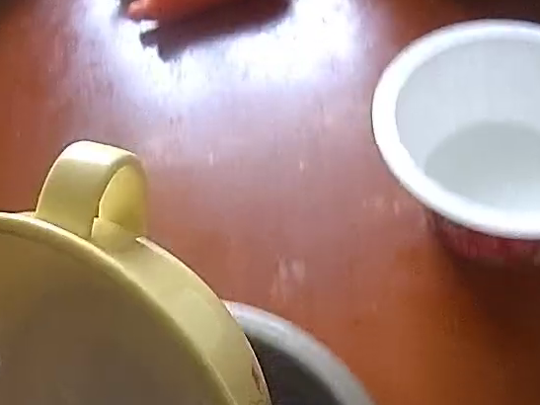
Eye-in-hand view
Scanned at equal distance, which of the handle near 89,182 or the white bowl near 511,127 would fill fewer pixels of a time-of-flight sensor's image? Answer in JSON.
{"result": "the handle"}

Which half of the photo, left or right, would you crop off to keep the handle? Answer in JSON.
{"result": "right"}

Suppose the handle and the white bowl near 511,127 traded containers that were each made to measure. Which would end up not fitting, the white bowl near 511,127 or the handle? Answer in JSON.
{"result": "the white bowl"}

